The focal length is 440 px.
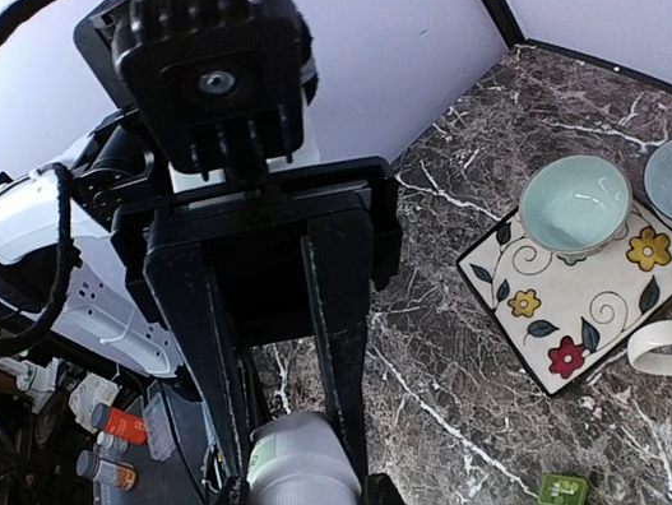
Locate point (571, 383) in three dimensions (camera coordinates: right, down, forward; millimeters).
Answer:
(220, 117, 353)

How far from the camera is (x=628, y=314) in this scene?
0.35m

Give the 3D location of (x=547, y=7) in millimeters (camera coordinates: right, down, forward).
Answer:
(345, -395, 575)

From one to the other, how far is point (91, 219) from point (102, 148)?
5.0cm

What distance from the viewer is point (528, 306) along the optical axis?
0.43 metres

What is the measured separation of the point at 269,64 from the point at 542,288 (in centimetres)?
42.7

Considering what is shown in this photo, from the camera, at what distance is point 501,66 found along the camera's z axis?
2.207 ft

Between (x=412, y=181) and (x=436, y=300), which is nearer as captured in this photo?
(x=436, y=300)

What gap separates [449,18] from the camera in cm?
67.3

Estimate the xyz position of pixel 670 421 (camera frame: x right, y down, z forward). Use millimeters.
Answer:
(294, 141, 285)

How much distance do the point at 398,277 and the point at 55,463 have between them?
10.816 feet

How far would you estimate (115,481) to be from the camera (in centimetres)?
65.3

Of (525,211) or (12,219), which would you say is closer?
(12,219)

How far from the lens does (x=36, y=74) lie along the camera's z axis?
0.49 m

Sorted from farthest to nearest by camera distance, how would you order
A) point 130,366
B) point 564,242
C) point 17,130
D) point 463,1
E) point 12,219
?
point 130,366 → point 463,1 → point 17,130 → point 564,242 → point 12,219

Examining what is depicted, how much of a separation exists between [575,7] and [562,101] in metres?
0.15

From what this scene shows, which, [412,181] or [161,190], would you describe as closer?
[161,190]

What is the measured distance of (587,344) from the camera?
1.195 feet

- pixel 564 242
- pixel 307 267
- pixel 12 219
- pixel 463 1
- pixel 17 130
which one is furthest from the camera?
pixel 463 1

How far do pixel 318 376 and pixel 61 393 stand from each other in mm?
1085

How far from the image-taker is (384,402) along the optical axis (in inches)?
19.14

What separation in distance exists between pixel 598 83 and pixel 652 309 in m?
0.36

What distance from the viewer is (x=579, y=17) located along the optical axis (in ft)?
1.74
